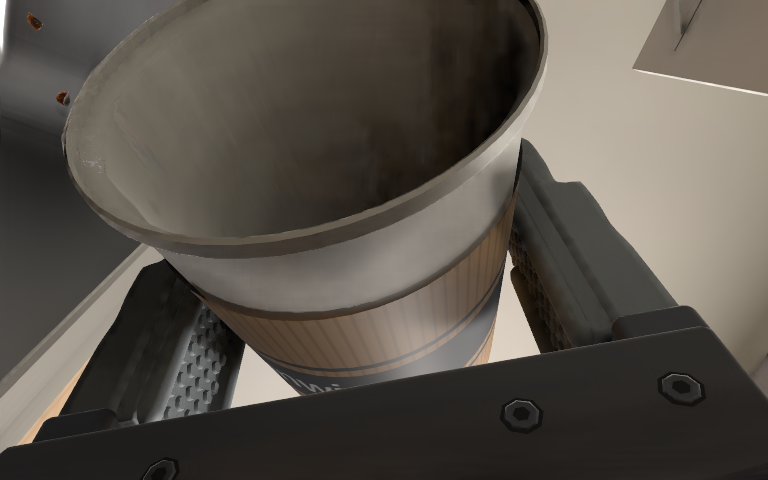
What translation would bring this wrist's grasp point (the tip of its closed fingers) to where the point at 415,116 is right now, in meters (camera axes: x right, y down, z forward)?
(0.014, -0.024, -0.014)

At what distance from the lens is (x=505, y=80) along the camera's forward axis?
0.333 feet

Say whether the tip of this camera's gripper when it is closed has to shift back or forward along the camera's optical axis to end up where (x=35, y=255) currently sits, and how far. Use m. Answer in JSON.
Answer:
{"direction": "forward", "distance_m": 0.102}

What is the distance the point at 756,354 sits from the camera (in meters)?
1.895

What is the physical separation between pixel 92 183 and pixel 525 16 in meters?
0.075

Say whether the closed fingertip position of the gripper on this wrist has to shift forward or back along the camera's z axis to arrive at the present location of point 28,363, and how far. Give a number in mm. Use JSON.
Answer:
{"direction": "forward", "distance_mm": 48}

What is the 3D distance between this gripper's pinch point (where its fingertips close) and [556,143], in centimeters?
154.7

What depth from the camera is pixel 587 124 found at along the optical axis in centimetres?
156.1

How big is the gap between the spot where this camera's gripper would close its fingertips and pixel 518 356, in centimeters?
183.8

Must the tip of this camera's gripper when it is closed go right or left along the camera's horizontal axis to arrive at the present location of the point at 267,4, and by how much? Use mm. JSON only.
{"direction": "left", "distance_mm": 22}

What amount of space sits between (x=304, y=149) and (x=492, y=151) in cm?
9.0

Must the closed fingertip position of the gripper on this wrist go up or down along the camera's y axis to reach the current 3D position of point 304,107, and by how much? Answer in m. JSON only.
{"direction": "up", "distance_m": 0.027}

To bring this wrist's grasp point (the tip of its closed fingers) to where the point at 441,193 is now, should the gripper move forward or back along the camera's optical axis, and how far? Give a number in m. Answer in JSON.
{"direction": "back", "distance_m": 0.089}

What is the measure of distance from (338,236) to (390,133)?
0.297 feet

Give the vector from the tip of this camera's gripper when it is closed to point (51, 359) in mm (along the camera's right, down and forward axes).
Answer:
(-133, 58, 65)

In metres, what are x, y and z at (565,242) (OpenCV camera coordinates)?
(0.034, 0.000, 0.099)

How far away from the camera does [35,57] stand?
0.398 m

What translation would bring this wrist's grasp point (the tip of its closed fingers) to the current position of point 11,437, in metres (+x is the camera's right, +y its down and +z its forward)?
(-0.136, 0.083, 0.047)

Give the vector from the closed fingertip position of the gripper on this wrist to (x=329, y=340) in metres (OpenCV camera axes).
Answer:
(-0.004, 0.025, -0.067)

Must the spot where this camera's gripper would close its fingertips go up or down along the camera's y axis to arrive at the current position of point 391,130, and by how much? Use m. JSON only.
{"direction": "up", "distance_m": 0.022}
